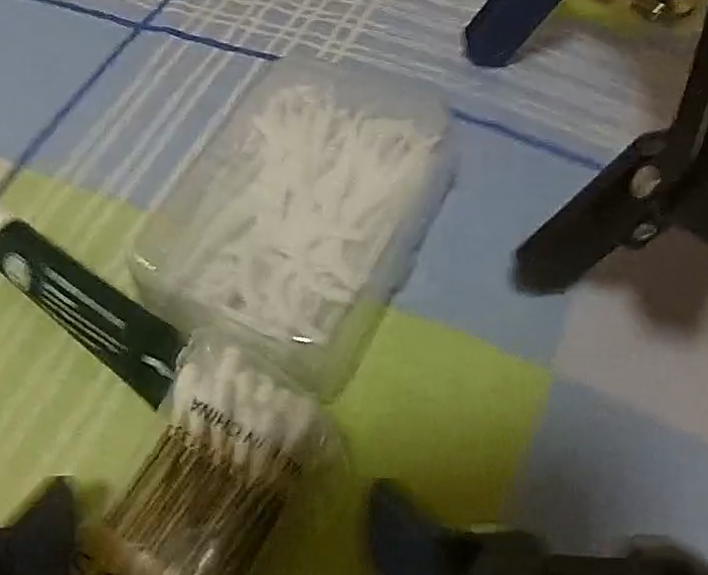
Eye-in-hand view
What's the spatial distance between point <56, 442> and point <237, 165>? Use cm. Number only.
8.4
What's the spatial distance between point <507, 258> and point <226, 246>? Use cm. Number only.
7.8
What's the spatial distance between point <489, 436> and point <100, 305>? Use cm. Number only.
9.9
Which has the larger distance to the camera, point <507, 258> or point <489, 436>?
point <507, 258>
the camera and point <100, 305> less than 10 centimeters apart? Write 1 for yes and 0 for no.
0
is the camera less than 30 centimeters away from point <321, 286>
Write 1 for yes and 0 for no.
1
